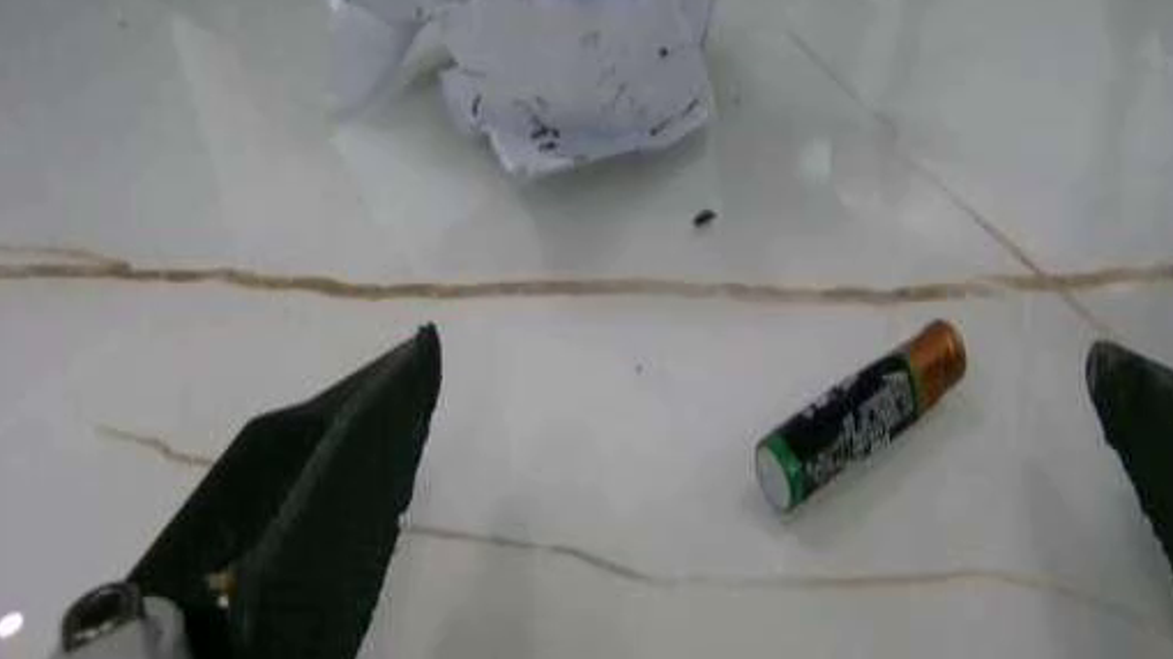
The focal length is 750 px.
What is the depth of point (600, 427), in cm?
14.7
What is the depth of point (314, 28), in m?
0.325
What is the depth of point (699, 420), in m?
0.146
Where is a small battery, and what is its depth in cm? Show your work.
Location: (858, 415)
Opposite edges: (759, 485), (962, 346)
Span in the image = √((962 − 759)² + (485 − 346)²) = 246 px
True span ≈ 4.6 cm
Distance from the camera = focal length × true span ÷ span in the image = 750 × 4.6 ÷ 246 = 14.0 cm
